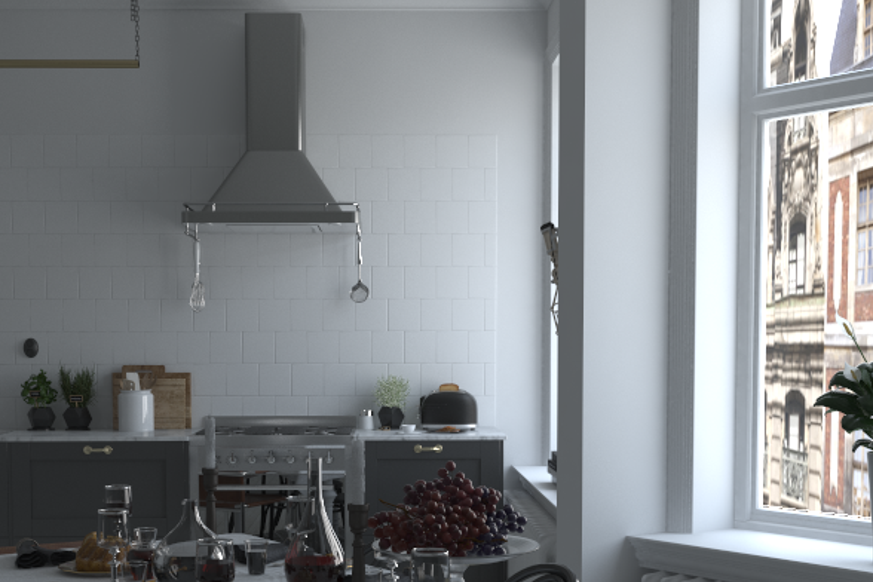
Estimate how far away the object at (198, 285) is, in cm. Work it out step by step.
Endpoints: (197, 239), (197, 310)
Actual size ≈ 36.1 cm
Size in pixels = 310 − 239 = 71 px
Focal length ≈ 1320 px
Depth = focal length × actual size / size in pixels = 1320 × 36.1 / 71 = 671.2 cm
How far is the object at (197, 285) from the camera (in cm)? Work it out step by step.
Endpoints: (197, 237), (197, 312)
Actual size ≈ 37.5 cm
Size in pixels = 312 − 237 = 75 px
Depth = focal length × actual size / size in pixels = 1320 × 37.5 / 75 = 660.0 cm
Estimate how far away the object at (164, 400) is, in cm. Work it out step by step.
Endpoints: (112, 397), (190, 397)
Actual size ≈ 40.4 cm
Size in pixels = 190 − 112 = 78 px
Depth = focal length × actual size / size in pixels = 1320 × 40.4 / 78 = 683.7 cm
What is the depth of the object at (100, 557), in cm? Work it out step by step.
Endpoints: (75, 554), (124, 554)
Actual size ≈ 13.6 cm
Size in pixels = 124 − 75 = 49 px
Depth = focal length × actual size / size in pixels = 1320 × 13.6 / 49 = 366.4 cm
